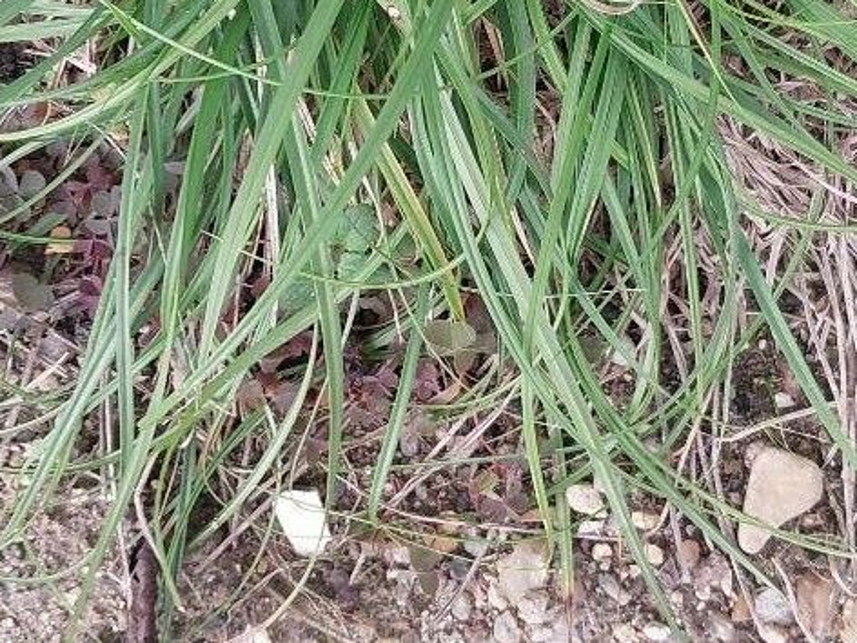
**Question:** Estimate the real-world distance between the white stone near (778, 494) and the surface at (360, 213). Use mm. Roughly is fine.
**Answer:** 200 mm

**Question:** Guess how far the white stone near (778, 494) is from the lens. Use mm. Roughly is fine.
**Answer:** 679 mm

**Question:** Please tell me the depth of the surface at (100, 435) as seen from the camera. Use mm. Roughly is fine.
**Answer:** 667 mm

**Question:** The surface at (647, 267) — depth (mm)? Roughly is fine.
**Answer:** 637 mm

